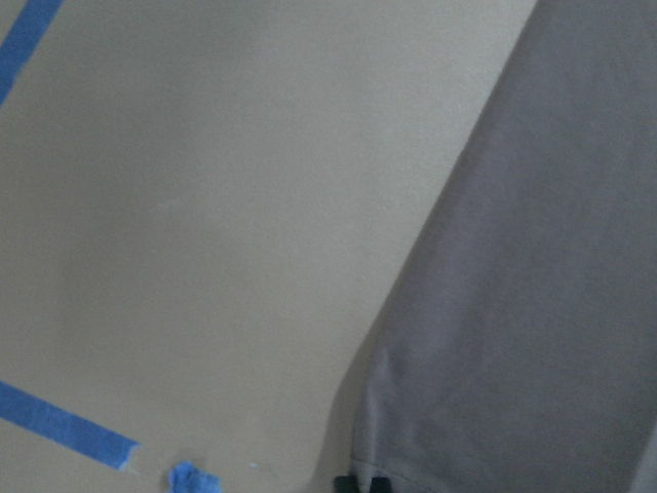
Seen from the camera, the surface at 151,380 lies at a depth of 15.7 cm.
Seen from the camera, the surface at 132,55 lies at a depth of 16.2 cm.
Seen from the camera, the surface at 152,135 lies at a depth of 16.1 cm.
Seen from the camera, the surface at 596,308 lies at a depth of 17.2 cm.
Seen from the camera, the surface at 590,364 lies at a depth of 17.2 cm.
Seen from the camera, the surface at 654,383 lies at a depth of 17.3 cm.
